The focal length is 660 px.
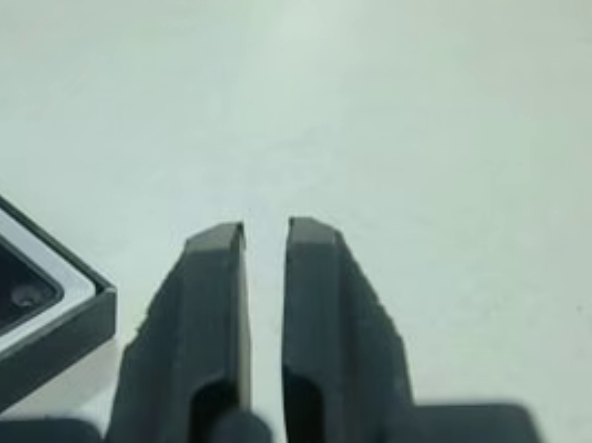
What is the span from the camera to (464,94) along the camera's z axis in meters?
0.380

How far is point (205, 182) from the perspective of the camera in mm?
269

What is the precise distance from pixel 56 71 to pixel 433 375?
0.733 ft

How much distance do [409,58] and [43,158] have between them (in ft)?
0.762

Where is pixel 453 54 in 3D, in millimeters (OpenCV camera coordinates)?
(97, -103, 419)

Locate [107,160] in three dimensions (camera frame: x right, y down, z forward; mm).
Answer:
(-77, -25, 267)

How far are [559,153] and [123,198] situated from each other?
0.225 metres

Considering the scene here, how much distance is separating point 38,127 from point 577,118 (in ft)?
0.947

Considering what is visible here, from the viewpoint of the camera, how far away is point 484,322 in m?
0.238

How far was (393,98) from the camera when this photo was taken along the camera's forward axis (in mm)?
359

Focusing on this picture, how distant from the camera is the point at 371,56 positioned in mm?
396

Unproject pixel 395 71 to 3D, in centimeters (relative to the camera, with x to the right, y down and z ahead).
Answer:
(5.7, -8.5, 38.5)

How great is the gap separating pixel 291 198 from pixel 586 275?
0.123 m

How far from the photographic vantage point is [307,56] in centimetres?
37.9

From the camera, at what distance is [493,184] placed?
0.311 m

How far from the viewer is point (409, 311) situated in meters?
0.235

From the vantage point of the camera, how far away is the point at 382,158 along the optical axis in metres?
0.310
